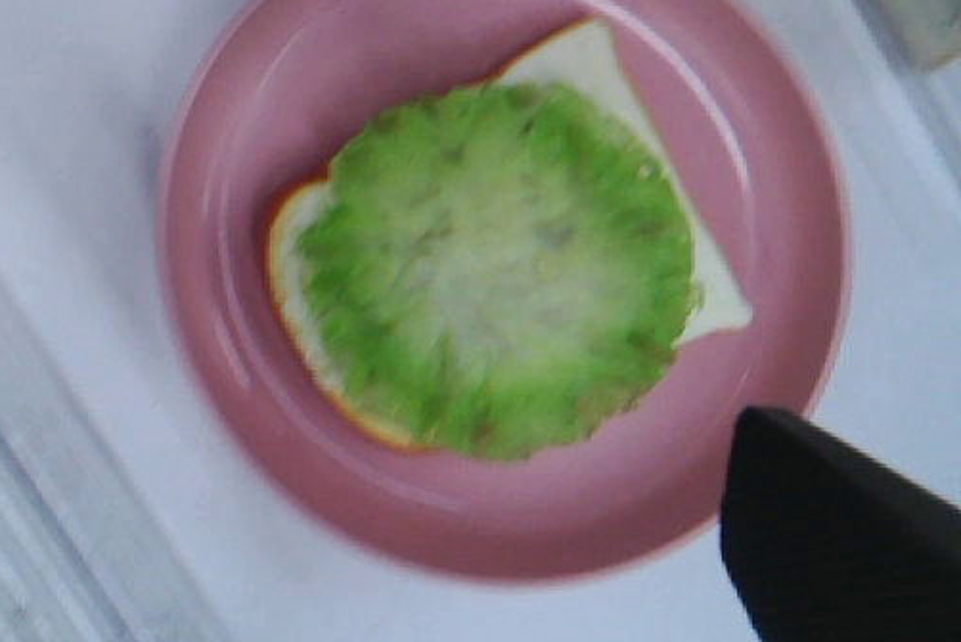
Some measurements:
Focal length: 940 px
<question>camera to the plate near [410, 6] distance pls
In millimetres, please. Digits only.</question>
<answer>296</answer>
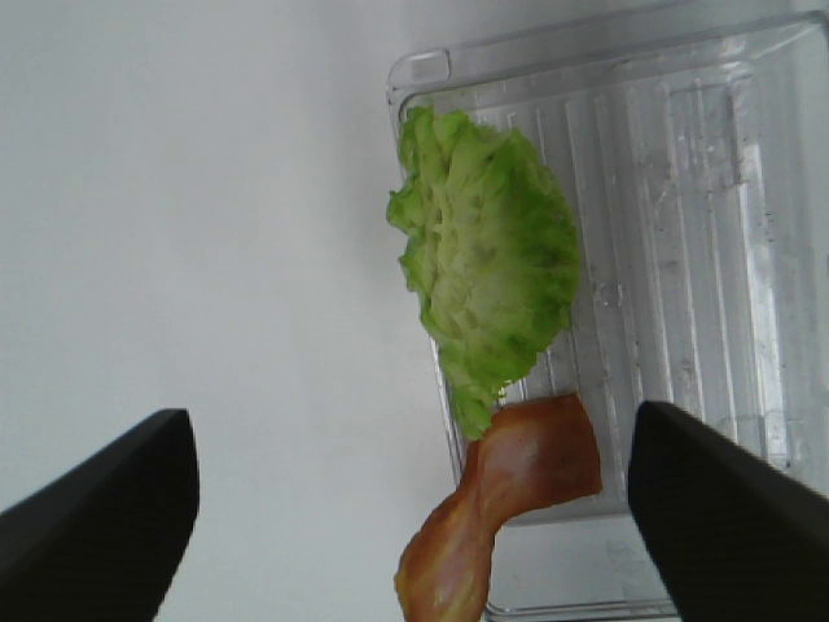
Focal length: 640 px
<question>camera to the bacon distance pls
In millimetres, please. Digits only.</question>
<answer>258</answer>
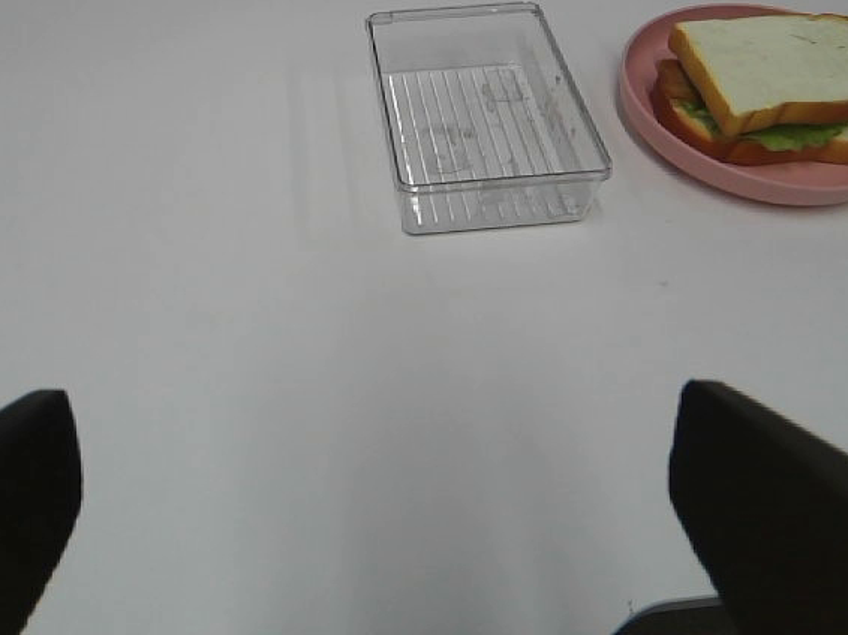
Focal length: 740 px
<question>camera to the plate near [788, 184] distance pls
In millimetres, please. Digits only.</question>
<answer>477</answer>
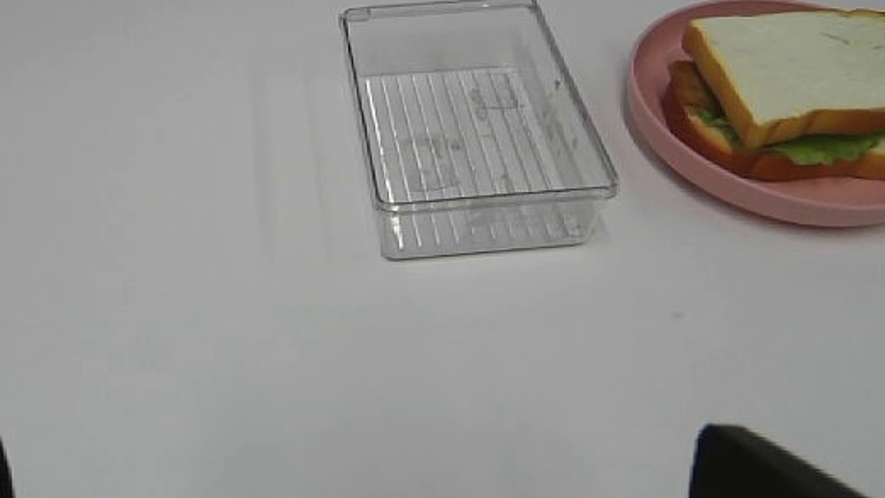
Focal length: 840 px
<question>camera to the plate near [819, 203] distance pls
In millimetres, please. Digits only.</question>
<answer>477</answer>
